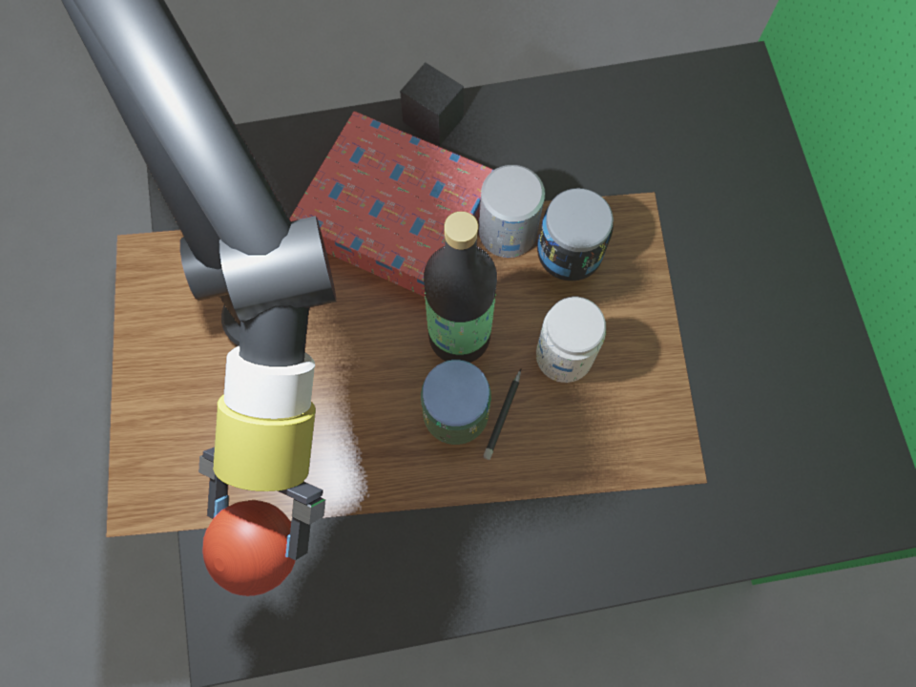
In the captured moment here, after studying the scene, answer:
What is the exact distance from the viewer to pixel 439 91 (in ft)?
3.638

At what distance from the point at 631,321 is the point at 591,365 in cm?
9.2

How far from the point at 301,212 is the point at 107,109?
1141mm

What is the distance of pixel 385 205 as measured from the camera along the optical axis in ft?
3.537

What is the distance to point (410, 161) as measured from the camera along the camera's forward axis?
109.8cm

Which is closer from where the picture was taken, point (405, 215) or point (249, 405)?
point (249, 405)

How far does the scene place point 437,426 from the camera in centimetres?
97.0

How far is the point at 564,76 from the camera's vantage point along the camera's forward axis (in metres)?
1.201

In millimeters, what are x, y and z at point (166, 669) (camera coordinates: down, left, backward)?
(594, 531, -1600)

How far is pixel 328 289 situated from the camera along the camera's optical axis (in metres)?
0.649

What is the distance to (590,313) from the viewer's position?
96.5cm

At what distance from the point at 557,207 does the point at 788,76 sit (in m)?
0.405

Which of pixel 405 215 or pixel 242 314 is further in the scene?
pixel 405 215

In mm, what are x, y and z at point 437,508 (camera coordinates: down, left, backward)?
(190, 24, -1015)

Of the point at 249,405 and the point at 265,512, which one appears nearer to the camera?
the point at 249,405

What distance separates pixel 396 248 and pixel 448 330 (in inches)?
6.20

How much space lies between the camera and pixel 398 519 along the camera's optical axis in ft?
3.315
